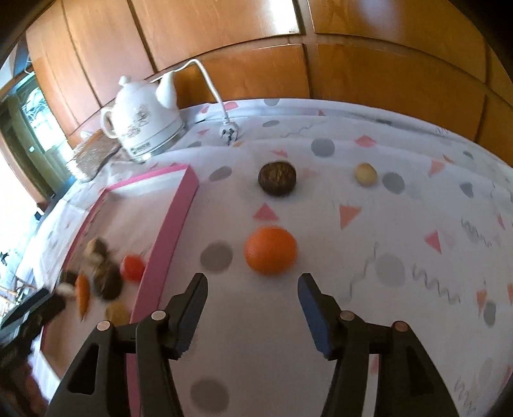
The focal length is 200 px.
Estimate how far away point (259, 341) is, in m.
0.123
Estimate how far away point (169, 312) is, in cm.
7.3
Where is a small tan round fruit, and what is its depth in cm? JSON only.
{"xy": [365, 174], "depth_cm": 18.6}
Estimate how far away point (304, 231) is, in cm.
17.5
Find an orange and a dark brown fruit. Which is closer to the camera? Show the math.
Orange: pixel (271, 248), depth ≈ 13.4 cm
Dark brown fruit: pixel (276, 177), depth ≈ 19.4 cm
Comparison: 13.4 < 19.4
Closer to the camera: orange
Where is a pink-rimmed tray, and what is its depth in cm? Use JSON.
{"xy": [139, 215], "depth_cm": 23.6}
